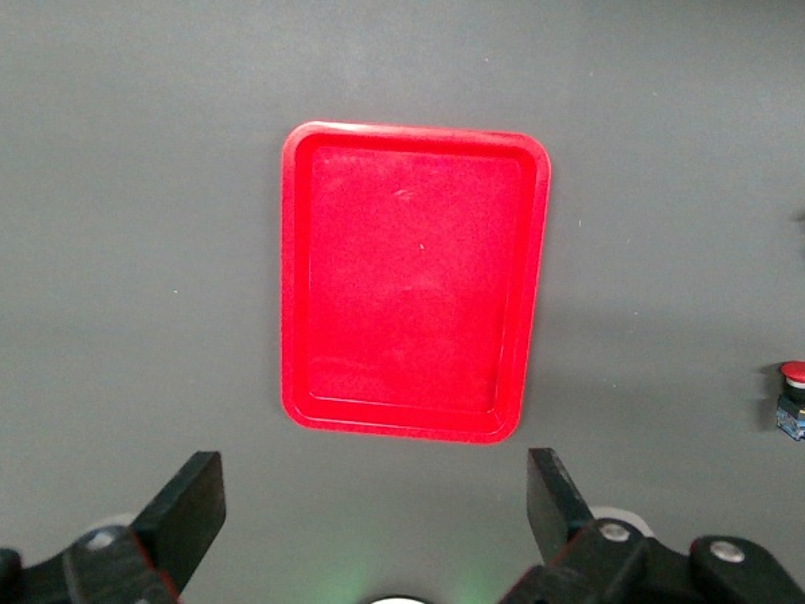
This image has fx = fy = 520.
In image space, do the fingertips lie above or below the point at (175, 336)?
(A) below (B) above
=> A
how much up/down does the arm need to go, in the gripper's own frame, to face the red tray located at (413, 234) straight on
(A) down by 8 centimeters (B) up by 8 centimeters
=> B
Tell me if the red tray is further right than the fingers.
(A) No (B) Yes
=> B
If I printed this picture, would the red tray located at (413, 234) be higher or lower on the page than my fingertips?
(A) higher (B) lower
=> A
